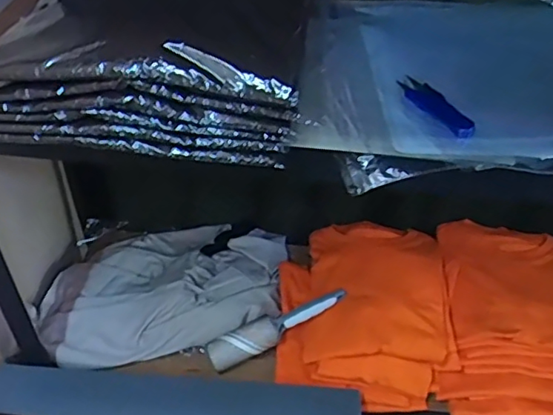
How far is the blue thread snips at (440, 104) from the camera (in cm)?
52.3
